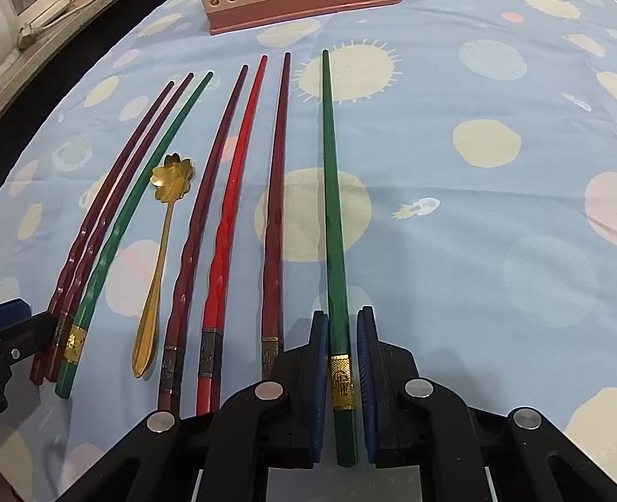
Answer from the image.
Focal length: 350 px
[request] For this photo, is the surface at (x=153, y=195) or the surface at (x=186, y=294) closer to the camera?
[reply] The surface at (x=186, y=294)
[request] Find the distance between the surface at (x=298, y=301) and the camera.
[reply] 13.9 centimeters
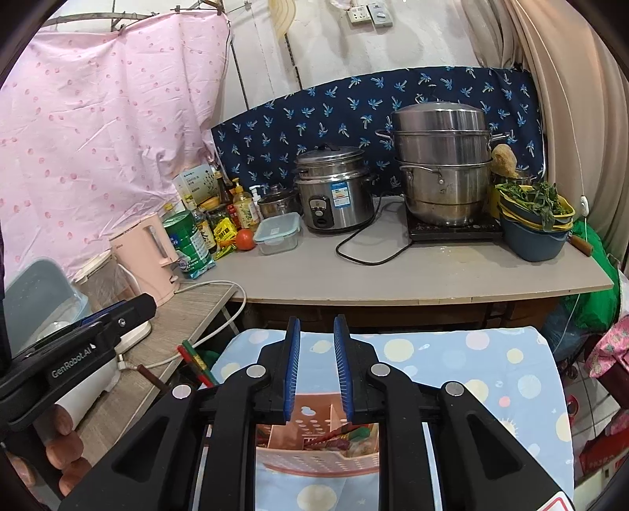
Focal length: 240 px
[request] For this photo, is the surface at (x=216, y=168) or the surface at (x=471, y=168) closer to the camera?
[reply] The surface at (x=471, y=168)
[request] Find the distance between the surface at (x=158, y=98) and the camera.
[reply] 64.9 centimeters
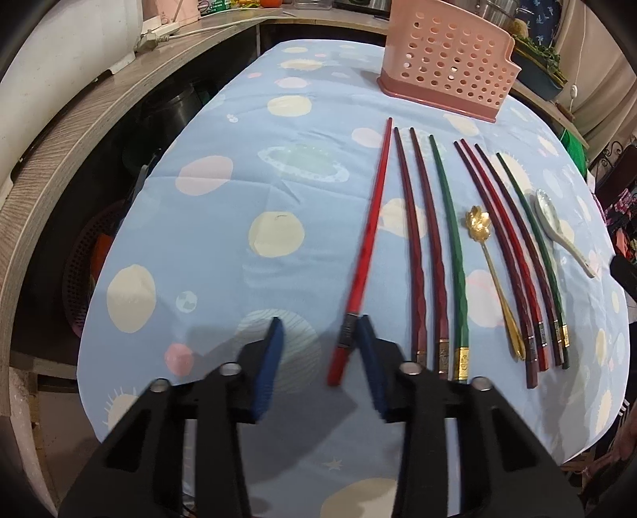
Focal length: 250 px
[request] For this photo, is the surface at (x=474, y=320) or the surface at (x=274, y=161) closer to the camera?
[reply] The surface at (x=474, y=320)
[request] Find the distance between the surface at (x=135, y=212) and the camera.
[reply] 15.4 centimeters
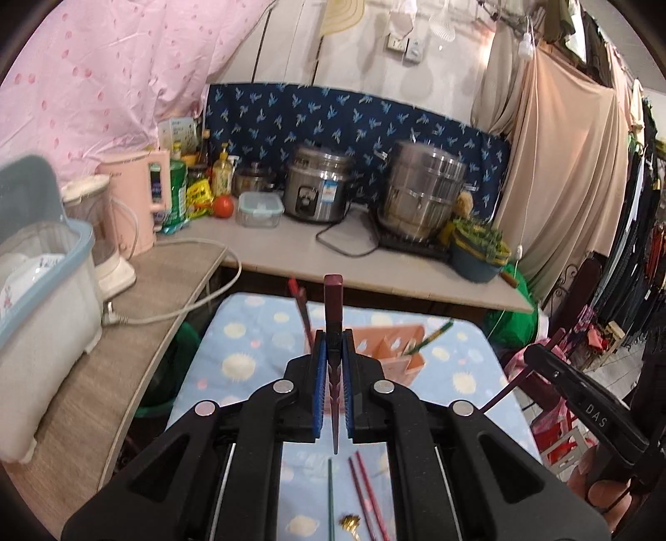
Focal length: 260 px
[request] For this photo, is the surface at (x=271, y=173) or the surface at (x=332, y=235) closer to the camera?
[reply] The surface at (x=332, y=235)
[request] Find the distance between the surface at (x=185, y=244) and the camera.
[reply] 59.6 centimeters
